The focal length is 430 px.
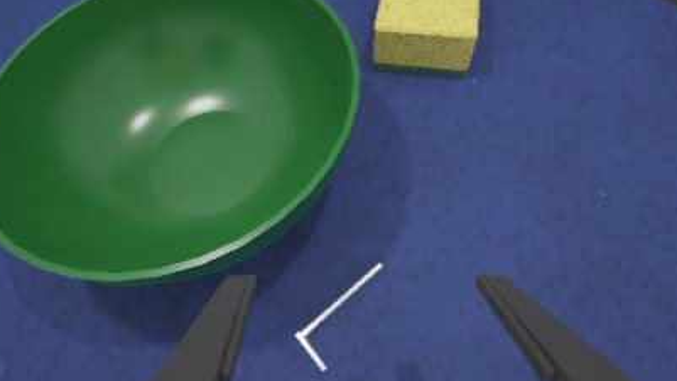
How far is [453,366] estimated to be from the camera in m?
0.207

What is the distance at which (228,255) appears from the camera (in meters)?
0.164

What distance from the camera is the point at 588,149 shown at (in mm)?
254

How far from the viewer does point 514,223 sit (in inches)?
9.30

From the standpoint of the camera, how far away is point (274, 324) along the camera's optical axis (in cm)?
21.9

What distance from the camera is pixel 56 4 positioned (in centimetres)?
34.6

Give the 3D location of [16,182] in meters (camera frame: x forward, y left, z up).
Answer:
(0.206, 0.159, 0.004)

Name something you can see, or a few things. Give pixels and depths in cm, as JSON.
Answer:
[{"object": "sponge", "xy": [429, 7], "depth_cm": 26.2}, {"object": "hex key", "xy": [328, 314], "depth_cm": 21.7}, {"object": "bowl", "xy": [164, 125], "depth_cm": 27.4}]

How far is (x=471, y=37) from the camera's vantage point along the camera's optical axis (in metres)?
0.251

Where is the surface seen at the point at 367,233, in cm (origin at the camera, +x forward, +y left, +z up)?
(23.8, -1.6, -2.3)

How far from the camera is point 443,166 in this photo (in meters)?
0.255
